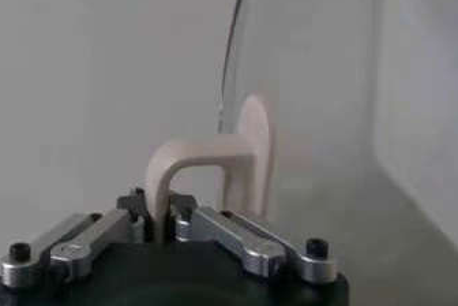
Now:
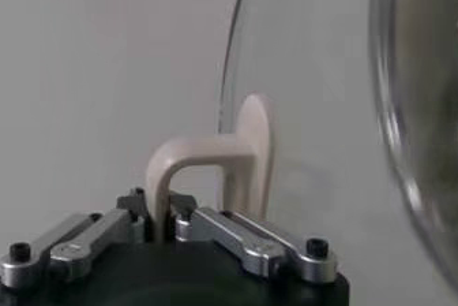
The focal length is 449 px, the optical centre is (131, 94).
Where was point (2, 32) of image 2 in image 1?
out of view
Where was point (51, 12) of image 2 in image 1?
out of view
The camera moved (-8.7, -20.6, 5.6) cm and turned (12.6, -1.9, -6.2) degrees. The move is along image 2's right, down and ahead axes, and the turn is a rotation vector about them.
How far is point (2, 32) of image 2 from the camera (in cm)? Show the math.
Match in image 1: out of view, so can't triangulate
Depth by eye ~ 54.1 cm
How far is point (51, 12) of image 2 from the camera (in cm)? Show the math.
Match in image 1: out of view, so can't triangulate
Depth by eye ~ 52.9 cm
